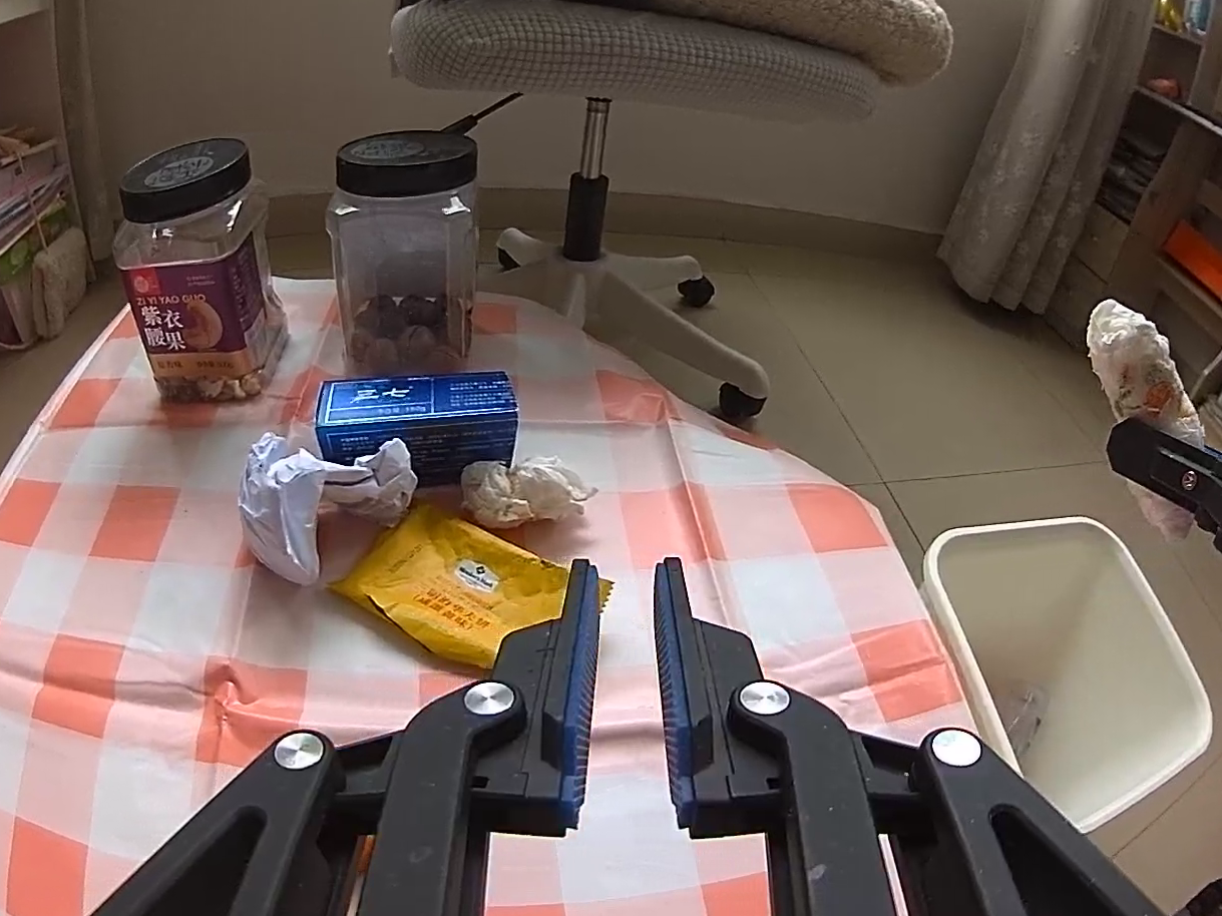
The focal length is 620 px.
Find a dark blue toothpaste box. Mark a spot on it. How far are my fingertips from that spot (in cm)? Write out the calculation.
Where the fingertips would meet: at (625, 589), depth ≈ 13.1 cm
Dark blue toothpaste box: at (457, 419), depth ≈ 31.2 cm
Forward = object depth - fingertip depth = 31.2 - 13.1 = 18.1 cm
Right of the fingertips ≈ -8.7 cm
Down from the fingertips ≈ -4.0 cm
Total distance = √(forward² + right² + down²) = √(18.1² + (-8.7)² + (-4.0)²) = 20.5 cm
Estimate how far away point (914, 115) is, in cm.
120.9
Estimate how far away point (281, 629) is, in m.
0.259
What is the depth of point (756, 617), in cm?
30.7
